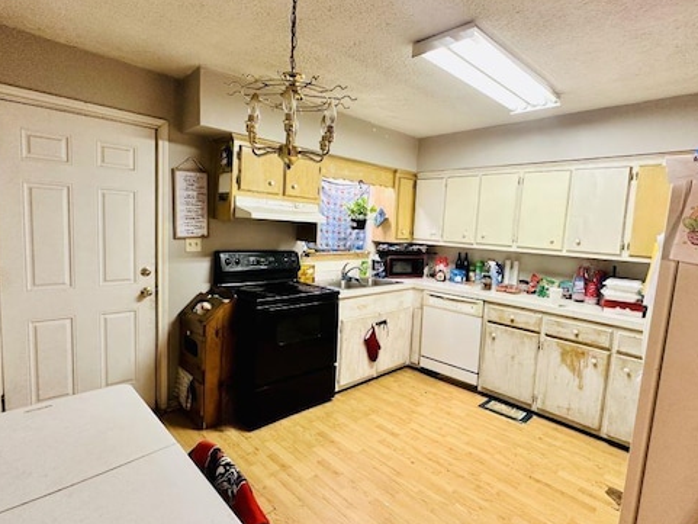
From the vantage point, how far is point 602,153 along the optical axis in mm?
2880

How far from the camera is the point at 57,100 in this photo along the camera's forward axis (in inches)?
87.5

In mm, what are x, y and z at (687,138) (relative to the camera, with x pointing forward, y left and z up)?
(2517, -2324, 846)

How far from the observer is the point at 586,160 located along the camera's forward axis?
9.72ft

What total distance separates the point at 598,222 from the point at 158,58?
3.30 meters

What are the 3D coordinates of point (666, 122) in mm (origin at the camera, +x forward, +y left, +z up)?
(2588, -2244, 981)

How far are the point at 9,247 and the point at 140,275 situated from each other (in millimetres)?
689

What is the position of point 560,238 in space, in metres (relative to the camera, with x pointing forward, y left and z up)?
(3.07, -1.76, 0.19)

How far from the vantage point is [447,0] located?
1586 millimetres

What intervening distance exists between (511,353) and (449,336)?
0.58 metres

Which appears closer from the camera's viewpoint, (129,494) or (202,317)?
(129,494)

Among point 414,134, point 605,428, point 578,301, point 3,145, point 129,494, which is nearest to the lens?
point 129,494

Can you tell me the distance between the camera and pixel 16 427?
1.26m

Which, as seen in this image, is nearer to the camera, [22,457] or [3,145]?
[22,457]

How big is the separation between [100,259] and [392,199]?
8.73 ft

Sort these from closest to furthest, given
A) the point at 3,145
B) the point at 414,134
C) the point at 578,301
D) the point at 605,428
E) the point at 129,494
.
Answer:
the point at 129,494
the point at 3,145
the point at 605,428
the point at 578,301
the point at 414,134

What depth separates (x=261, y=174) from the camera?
109 inches

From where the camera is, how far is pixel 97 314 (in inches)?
98.5

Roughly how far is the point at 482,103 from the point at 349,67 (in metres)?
1.15

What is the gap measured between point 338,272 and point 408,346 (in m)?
1.03

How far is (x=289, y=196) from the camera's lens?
9.75 feet

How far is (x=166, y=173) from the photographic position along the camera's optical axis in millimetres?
2650
